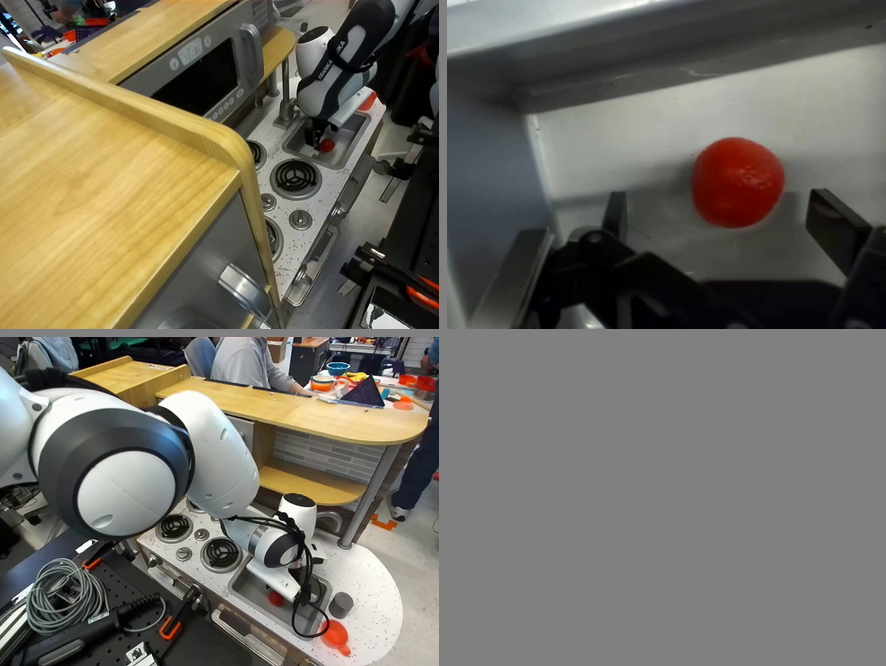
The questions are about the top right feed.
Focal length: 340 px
> Hey, how wide's the red ball at 737,183? Answer in a sentence.
I'd estimate 0.045 metres.
